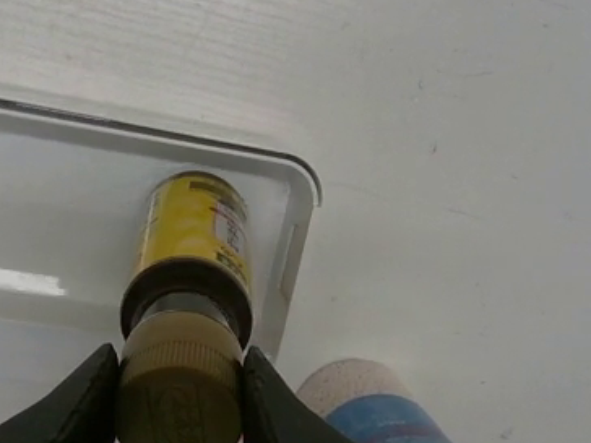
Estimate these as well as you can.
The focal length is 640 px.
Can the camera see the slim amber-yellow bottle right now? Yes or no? Yes.
